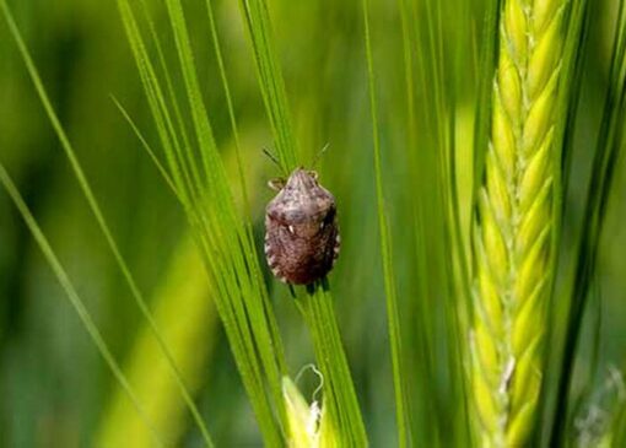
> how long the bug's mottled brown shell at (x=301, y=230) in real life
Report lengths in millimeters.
10
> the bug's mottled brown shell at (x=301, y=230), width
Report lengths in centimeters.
0.6
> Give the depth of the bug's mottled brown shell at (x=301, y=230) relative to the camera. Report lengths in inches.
8.1
